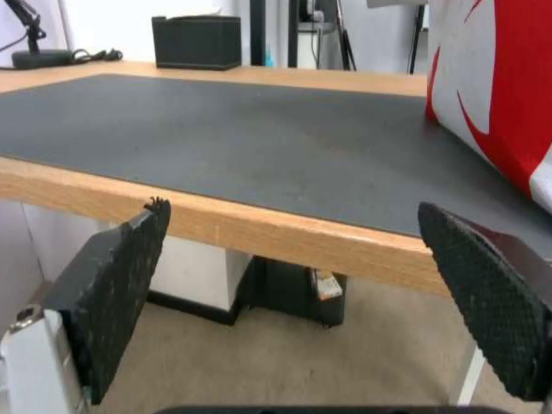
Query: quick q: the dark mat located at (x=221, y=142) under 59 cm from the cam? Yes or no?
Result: yes
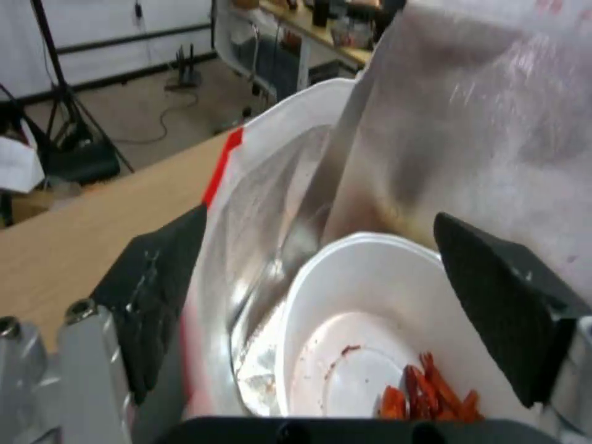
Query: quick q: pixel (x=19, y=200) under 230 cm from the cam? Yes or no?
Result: yes
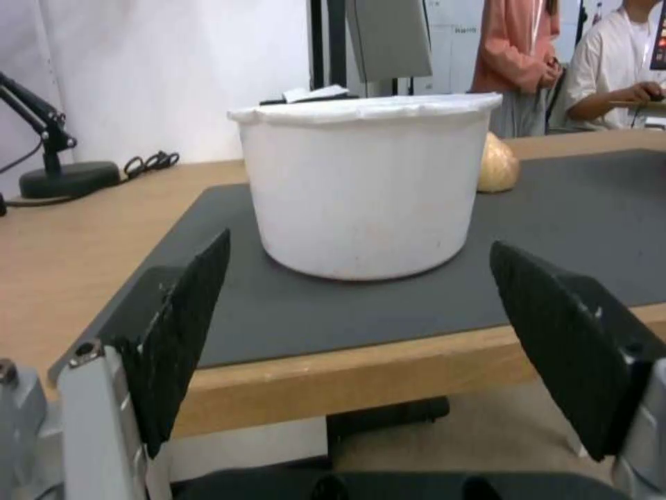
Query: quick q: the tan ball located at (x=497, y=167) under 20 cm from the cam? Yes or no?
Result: no
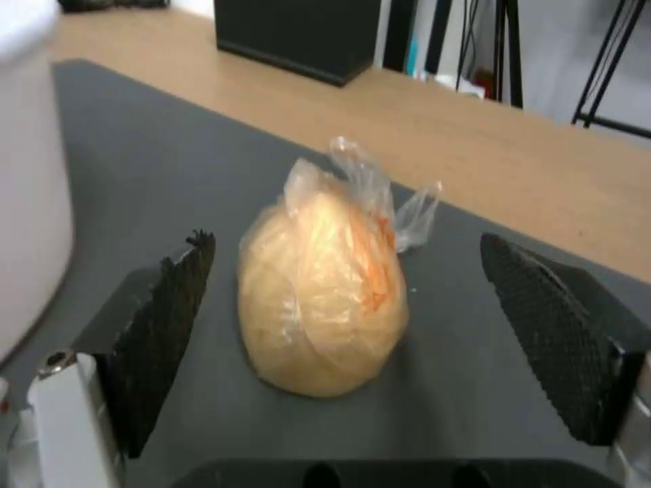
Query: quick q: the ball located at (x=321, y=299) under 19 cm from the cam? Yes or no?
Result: yes
